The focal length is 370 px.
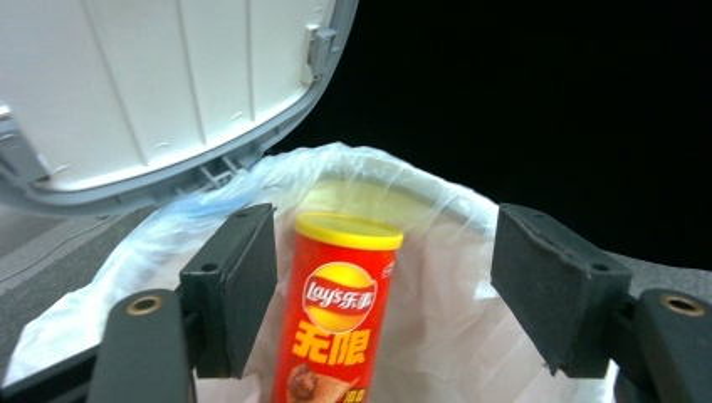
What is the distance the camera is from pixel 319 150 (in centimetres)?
25.7

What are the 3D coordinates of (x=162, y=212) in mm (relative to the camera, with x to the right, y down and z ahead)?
(-107, 6, 201)

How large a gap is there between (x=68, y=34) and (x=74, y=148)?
0.159 ft

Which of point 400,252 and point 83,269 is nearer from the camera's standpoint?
point 400,252

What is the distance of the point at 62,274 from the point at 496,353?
1596 millimetres

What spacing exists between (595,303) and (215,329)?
0.247 feet

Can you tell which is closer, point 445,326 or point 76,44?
point 76,44

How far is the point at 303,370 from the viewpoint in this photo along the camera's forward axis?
22.2 centimetres

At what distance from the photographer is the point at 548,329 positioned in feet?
0.268

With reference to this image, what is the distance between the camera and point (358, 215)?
0.841ft

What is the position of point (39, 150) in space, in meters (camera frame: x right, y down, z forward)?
(-0.127, -0.021, 0.145)

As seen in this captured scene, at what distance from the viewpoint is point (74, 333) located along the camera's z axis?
142mm

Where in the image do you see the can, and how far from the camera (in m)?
[340, 319], 0.217 m

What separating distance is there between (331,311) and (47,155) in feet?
0.510

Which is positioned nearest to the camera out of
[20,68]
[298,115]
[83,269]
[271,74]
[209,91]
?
[20,68]

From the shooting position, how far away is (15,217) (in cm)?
155.7

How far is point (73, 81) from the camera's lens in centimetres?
14.0

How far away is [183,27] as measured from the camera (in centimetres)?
15.9
